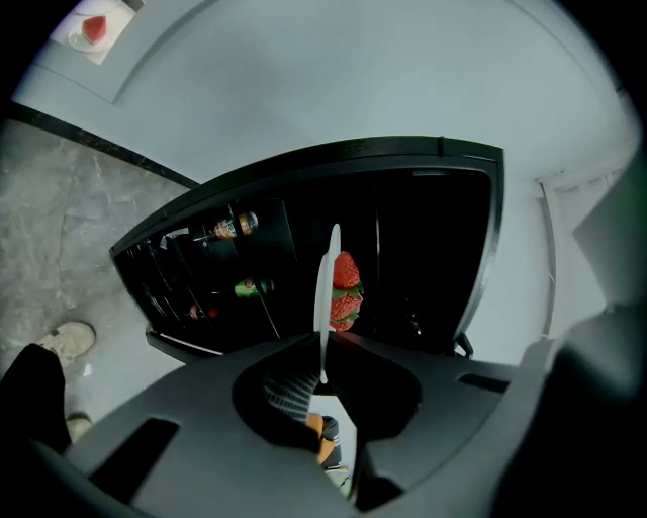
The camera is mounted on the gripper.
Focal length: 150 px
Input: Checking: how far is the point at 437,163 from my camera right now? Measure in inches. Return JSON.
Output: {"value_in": 4.5}
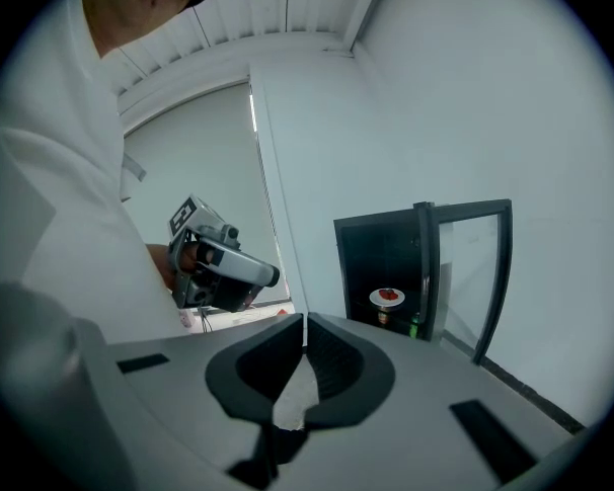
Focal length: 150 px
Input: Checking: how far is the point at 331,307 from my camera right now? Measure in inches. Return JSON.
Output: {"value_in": 41.2}
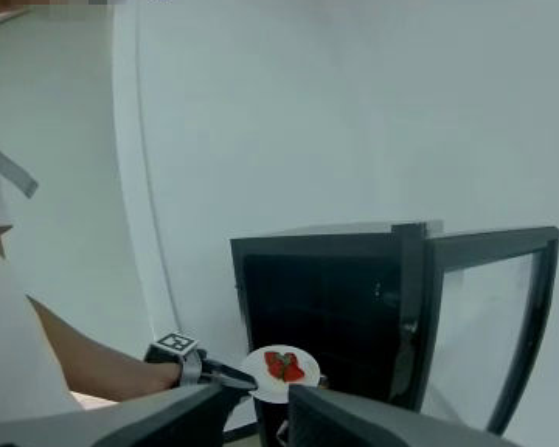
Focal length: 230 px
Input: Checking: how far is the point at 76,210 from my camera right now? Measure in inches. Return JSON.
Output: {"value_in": 28.9}
